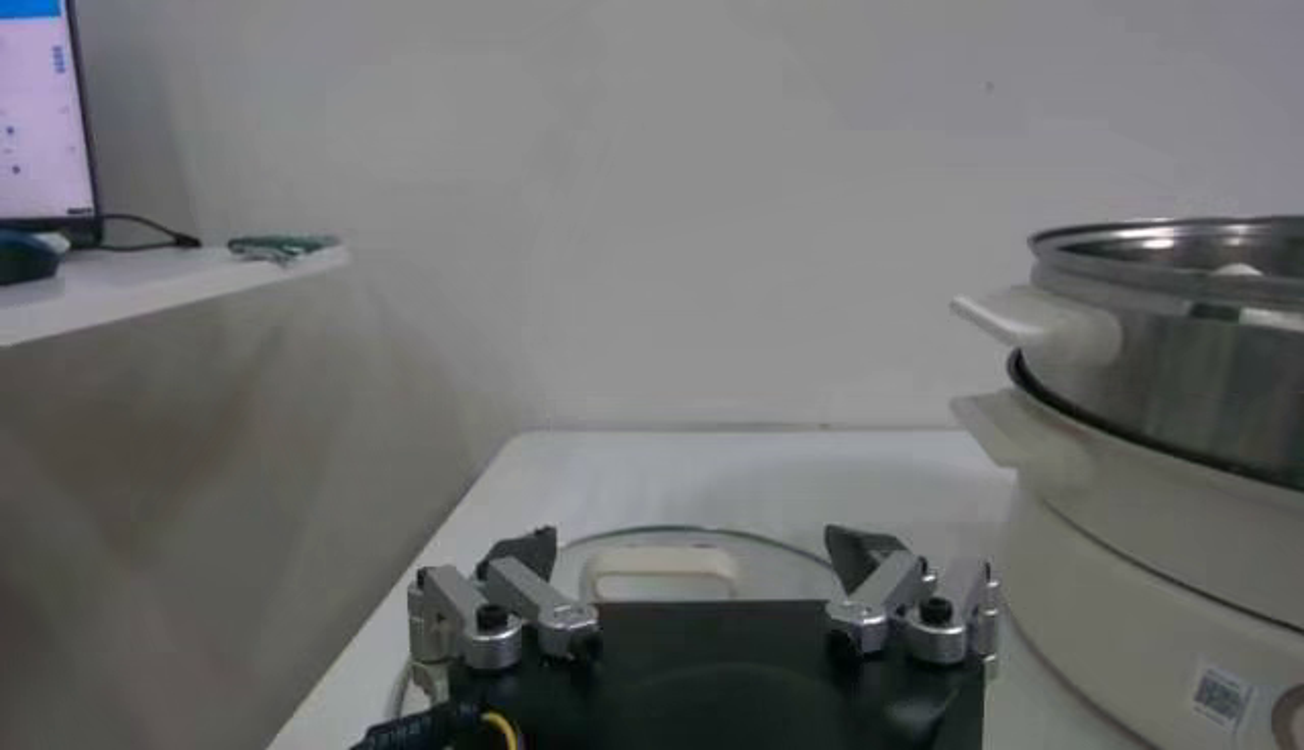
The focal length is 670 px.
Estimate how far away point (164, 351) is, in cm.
73.4
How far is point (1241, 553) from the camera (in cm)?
25.6
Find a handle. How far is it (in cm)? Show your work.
Location: (1062, 329)
Edges: (957, 298), (1119, 348)
Apparent size = √((1119 - 957)² + (348 - 298)²) = 170 px
Physical size ≈ 8.0 cm
Distance = focal length × physical size / apparent size = 670 × 8.0 / 170 = 31.5 cm
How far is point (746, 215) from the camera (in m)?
0.637
